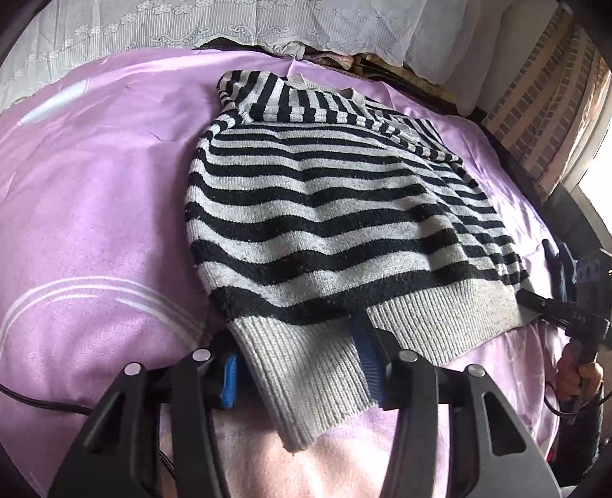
Measured from the camera, the spot at <378, 229> is 16 centimeters away.
Looking at the spot at <141, 177> and the spot at <270, 142>, the one further back is the spot at <270, 142>.
From where the picture was taken, the spot at <370, 441> is about 8 centimeters away.
The estimated depth of the spot at <163, 243> from the camera is 11 centimeters.
